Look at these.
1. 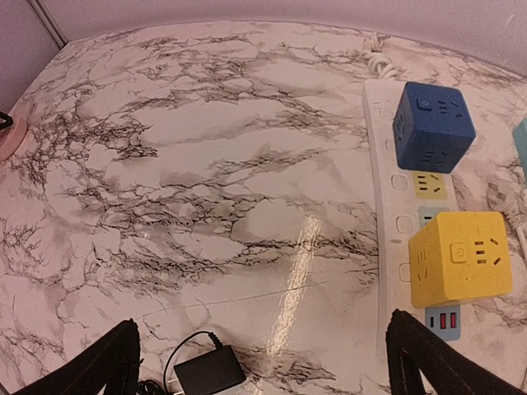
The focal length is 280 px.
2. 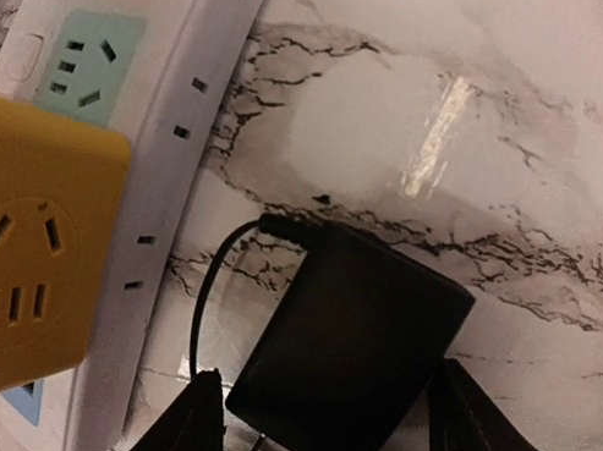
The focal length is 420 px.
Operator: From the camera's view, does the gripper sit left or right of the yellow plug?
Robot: right
